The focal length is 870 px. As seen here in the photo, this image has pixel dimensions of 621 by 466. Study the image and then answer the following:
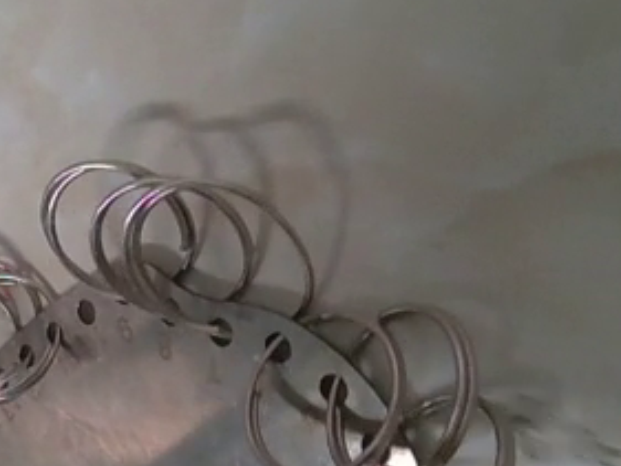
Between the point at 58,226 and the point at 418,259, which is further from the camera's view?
the point at 58,226

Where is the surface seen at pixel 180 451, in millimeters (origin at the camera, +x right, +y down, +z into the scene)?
(-20, 34, 131)

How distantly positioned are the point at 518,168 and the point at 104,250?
66mm

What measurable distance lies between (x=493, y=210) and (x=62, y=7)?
7.4 cm

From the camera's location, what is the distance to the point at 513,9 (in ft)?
0.32

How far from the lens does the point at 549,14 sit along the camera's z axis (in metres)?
0.10

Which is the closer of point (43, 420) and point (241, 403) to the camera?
point (241, 403)

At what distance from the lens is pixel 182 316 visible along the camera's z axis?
0.13 m

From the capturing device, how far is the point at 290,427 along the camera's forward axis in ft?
0.39

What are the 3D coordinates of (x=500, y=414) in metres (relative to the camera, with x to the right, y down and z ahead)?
(0.022, 0.021, 0.103)

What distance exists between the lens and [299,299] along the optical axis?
117 mm

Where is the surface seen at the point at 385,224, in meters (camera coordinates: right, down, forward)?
(0.009, -0.001, 0.109)

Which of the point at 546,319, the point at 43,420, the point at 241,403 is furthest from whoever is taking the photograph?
the point at 43,420

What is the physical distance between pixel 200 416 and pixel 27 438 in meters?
0.04

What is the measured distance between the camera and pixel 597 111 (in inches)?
3.73

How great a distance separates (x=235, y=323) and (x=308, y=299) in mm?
13

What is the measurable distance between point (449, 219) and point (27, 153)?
7.5cm

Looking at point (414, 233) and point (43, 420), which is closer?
point (414, 233)

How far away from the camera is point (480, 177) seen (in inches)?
4.01

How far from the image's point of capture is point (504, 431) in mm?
103

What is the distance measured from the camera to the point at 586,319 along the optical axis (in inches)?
3.81

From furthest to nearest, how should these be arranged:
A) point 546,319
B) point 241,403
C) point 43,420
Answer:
point 43,420
point 241,403
point 546,319
